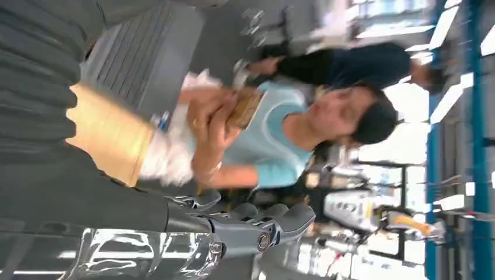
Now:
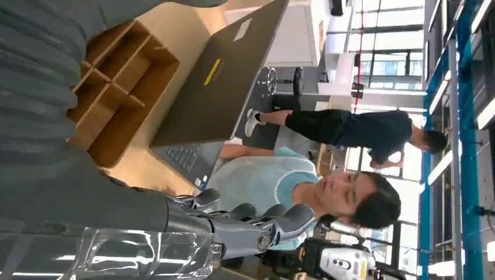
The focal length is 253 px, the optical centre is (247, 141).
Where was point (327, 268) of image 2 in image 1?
[331, 211]
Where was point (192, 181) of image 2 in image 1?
[147, 118]
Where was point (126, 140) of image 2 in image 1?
out of view
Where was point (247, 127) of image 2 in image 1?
[236, 81]
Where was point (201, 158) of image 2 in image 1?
[155, 91]
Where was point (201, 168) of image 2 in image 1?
[158, 100]
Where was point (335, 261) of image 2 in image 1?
[339, 205]
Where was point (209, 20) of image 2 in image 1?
out of view
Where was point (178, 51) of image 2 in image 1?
out of view
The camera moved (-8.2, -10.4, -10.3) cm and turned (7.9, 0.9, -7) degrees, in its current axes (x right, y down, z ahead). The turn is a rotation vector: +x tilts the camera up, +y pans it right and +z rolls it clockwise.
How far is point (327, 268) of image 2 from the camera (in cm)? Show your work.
Match in image 1: (331, 211)
Lens distortion: small
Corrected for the turn = (331, 211) rotated by (-7.9, -0.9, 7) degrees = (319, 260)
Shift in x = 319 - 327 = -8 px, too small to triangulate
Depth by eye ≈ 190.0 cm
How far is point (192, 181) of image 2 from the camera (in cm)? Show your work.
Match in image 1: (147, 118)
Lens distortion: small
Corrected for the turn = (147, 118) rotated by (-7.9, -0.9, 7) degrees = (144, 141)
Shift in x = 144 - 192 = -48 px
Pixels from centre = 144 - 247 = -103 px
Depth = (focal length · move right - pixels from centre · move ahead) / shift = (253 · (-8.2) - (-103) · (-10.3)) / (-48) = (-2074.6 - 1060.9) / (-48) = -3135.5 / (-48) = 65.3 cm
